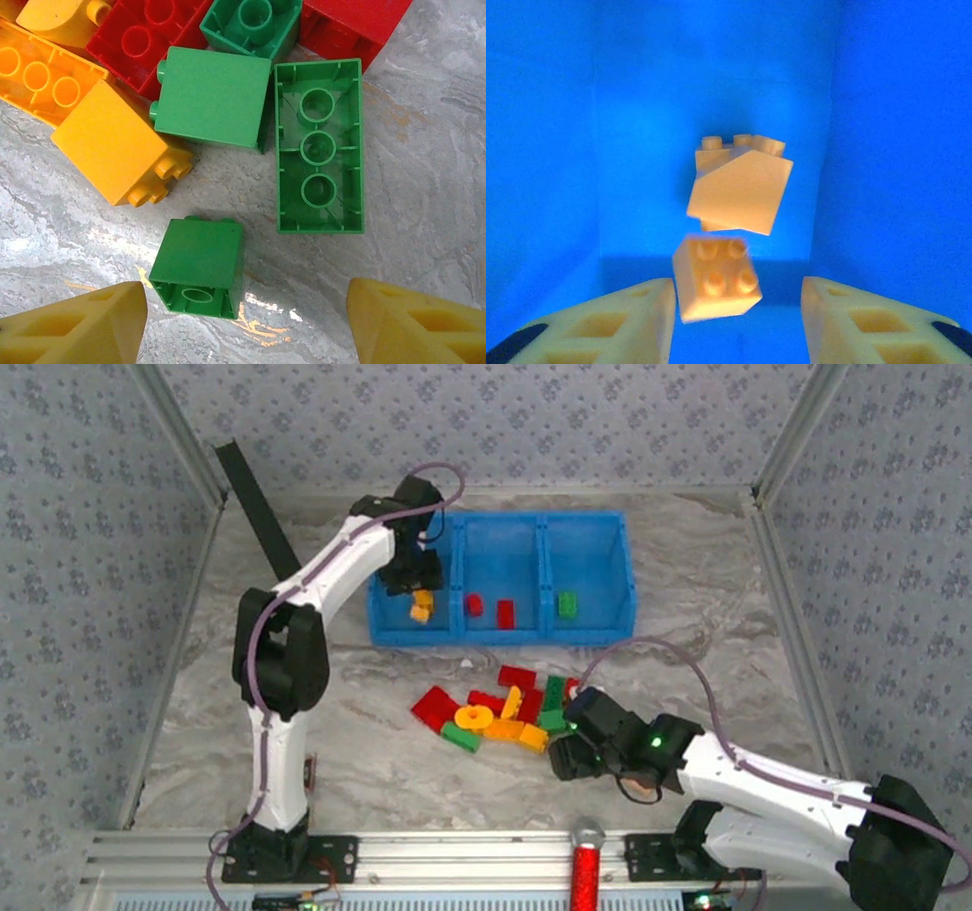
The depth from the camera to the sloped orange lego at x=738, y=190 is 0.106 m.
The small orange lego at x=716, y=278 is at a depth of 0.093 m.
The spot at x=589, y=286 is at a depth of 0.158 m.
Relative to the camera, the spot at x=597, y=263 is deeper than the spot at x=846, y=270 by 0.029 m.
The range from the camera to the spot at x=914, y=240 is 0.094 m.
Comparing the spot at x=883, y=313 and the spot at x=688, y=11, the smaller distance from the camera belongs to the spot at x=883, y=313.
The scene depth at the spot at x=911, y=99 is 0.099 m.
